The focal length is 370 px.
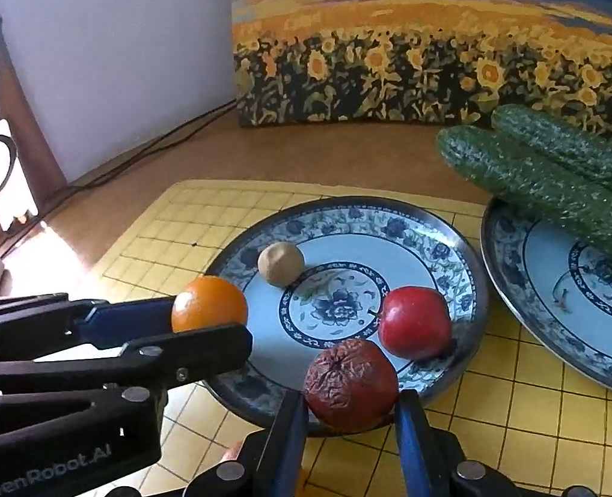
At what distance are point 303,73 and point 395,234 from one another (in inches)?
9.58

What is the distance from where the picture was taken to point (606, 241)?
0.133 m

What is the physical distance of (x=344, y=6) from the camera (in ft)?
1.035

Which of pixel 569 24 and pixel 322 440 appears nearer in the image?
pixel 322 440

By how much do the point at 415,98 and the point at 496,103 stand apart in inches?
3.05

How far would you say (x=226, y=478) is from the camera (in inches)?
2.69

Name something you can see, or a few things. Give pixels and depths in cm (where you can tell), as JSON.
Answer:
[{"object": "blue-and-white patterned plate", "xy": [464, 287], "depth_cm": 16.1}, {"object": "yellow mat", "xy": [581, 479]}, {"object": "wrinkled dark-red fruit", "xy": [350, 384], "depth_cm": 9.7}]

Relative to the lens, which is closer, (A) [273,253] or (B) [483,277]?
(B) [483,277]

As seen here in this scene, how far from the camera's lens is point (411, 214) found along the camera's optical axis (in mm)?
204

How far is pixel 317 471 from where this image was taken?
4.83 inches

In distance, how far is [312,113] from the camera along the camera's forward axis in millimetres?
374

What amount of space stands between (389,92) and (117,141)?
1.238ft

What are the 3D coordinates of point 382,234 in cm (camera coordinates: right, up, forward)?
(4.4, 0.9, 20.9)

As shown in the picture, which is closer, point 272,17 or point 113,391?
point 113,391

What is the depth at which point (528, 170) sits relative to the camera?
16.2cm

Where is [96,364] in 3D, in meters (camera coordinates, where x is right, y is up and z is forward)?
(-0.059, -0.029, 0.086)

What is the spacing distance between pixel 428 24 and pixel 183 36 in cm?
31.1

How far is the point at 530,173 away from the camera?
0.526ft
